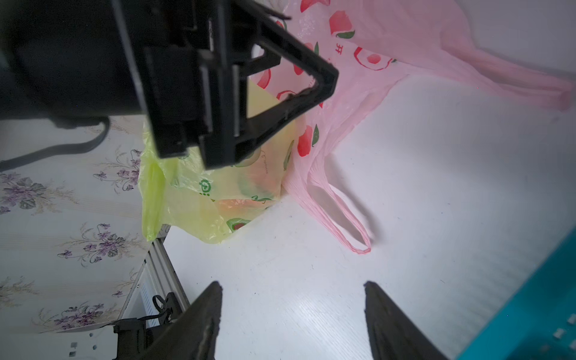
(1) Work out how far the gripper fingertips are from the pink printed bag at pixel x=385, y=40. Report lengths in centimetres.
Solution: 36.7
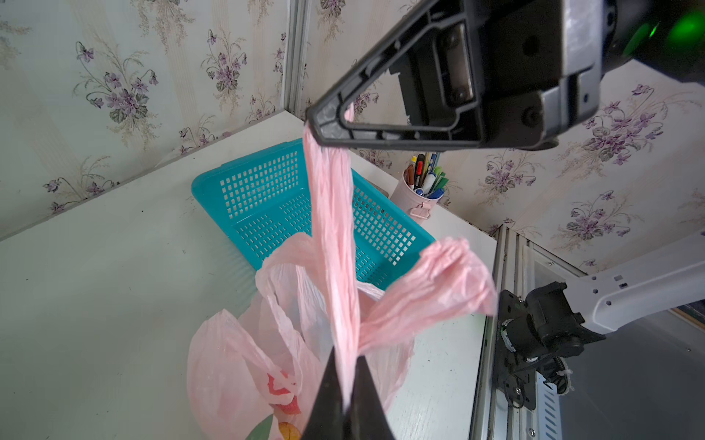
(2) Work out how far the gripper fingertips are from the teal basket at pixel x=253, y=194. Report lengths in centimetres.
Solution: 43.3
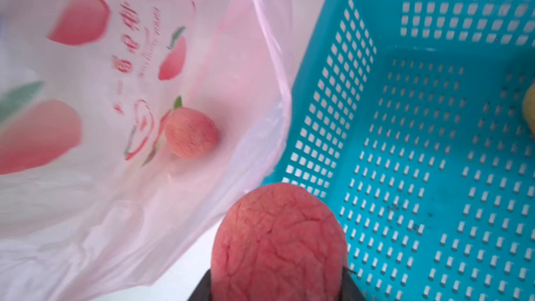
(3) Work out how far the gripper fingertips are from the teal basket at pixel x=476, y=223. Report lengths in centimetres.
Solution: 20.7
